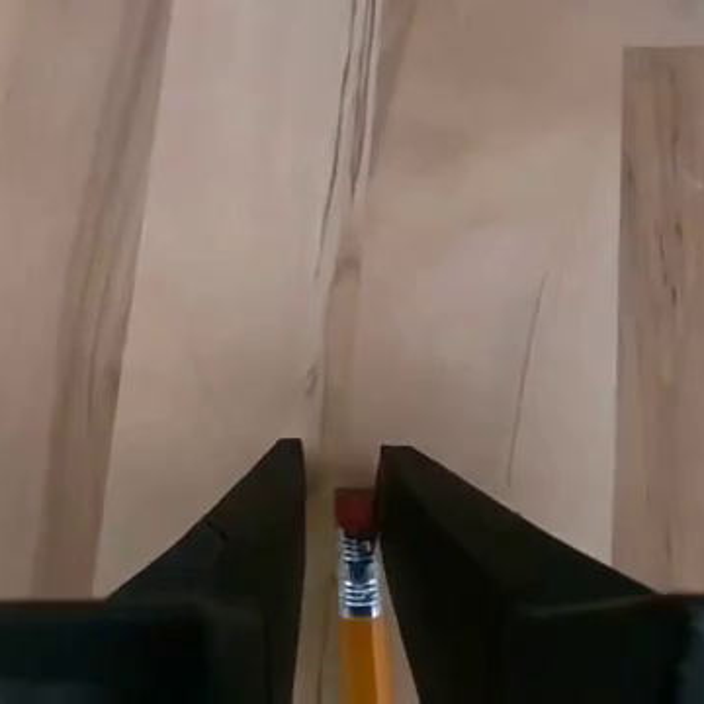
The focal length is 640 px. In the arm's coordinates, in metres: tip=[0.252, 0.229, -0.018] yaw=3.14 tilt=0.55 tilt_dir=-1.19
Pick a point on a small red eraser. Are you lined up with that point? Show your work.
Small red eraser: pixel (356, 499)
Going straight down, the gripper lands at: (349, 466)
Offset right in the picture: about 0.002 m
Offset up in the picture: about -0.005 m
Picture right, in the arm's axes = (cos(yaw), sin(yaw)) = (cos(3.14), sin(3.14)) = (-1.000, 0.002)
Picture up, in the arm's axes = (-sin(yaw), cos(yaw)) = (-0.002, -1.000)
Move = offset right * picture right + offset up * picture up = 0.002 * (-1.000, 0.002) + (-0.005) * (-0.002, -1.000) = (-0.002, 0.005) m
Target = tip + move = (0.252, 0.229) + (-0.002, 0.005) = (0.250, 0.234) m
Length of the move = sqrt((-0.002)^2 + 0.005^2) = 0.005 m
Lined up (within 0.02 m)? 0.005 < 0.02, so yes
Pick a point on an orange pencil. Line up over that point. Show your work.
Orange pencil: pixel (364, 644)
Going straight down, the gripper lands at: (349, 466)
Offset right in the picture: about 0.003 m
Offset up in the picture: about -0.026 m
Picture right, in the arm's axes = (cos(yaw), sin(yaw)) = (cos(3.14), sin(3.14)) = (-1.000, 0.002)
Picture up, in the arm's axes = (-sin(yaw), cos(yaw)) = (-0.002, -1.000)
Move = offset right * picture right + offset up * picture up = 0.003 * (-1.000, 0.002) + (-0.026) * (-0.002, -1.000) = (-0.003, 0.026) m
Target = tip + move = (0.252, 0.229) + (-0.003, 0.026) = (0.249, 0.255) m
Length of the move = sqrt((-0.003)^2 + 0.026^2) = 0.026 m
Lined up already (within 0.02 m)? 0.026 >= 0.02, so no
